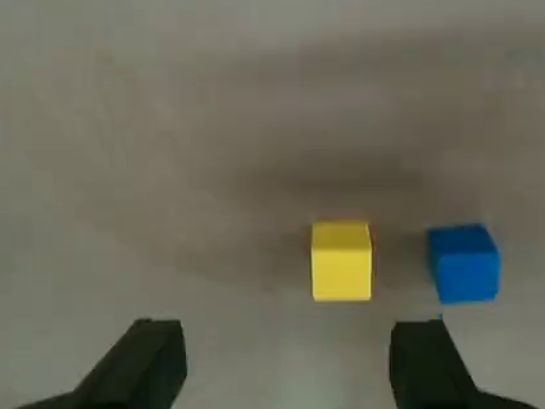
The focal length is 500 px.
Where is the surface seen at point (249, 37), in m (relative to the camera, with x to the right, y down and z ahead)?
(-0.017, -0.129, 0.380)

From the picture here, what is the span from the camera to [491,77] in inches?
14.63

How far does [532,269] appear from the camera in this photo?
447 millimetres

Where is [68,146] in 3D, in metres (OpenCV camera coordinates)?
(-0.173, -0.050, 0.439)

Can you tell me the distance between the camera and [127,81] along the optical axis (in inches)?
16.01

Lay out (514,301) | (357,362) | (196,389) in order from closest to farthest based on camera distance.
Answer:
(514,301), (357,362), (196,389)

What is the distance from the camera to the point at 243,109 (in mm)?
407

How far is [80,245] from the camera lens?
485mm

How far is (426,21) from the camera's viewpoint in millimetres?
358

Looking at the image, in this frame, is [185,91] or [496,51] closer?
[496,51]

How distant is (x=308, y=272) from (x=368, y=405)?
18.6 cm

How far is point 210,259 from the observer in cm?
47.8

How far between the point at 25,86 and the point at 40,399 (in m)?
0.357

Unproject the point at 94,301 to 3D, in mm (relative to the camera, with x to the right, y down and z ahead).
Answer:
(-174, 95, 514)

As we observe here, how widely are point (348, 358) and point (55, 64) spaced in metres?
0.385

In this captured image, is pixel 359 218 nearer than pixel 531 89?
No

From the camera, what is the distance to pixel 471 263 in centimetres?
39.4

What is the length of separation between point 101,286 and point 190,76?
0.761 feet

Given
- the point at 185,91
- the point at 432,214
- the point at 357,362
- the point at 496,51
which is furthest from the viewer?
the point at 357,362

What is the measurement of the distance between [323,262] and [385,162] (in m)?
0.099

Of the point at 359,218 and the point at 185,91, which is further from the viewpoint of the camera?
the point at 359,218

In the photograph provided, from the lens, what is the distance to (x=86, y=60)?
15.85 inches

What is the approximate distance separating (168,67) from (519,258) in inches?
13.90
